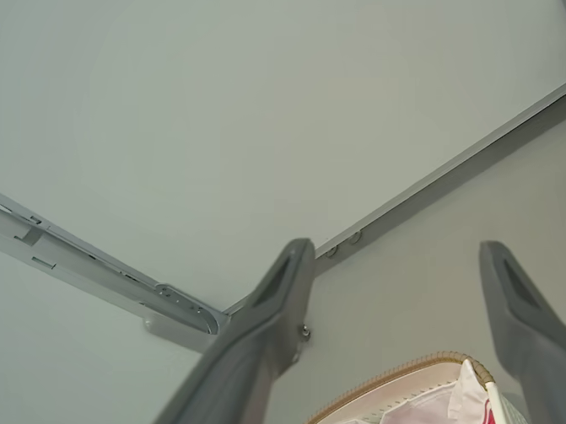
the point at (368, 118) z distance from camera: 68.7 cm
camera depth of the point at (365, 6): 58.1 cm
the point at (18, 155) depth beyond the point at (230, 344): 71.9 cm
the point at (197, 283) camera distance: 97.9 cm
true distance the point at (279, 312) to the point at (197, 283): 92.1 cm
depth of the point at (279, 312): 8.7 cm
